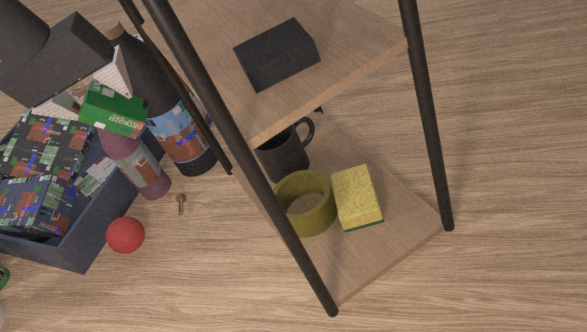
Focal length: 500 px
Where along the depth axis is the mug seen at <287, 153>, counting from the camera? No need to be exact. 788 millimetres
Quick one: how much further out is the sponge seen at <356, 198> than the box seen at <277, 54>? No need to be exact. 247 millimetres
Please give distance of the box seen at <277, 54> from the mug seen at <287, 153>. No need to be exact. 322 millimetres
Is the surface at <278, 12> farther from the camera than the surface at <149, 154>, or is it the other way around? the surface at <149, 154>
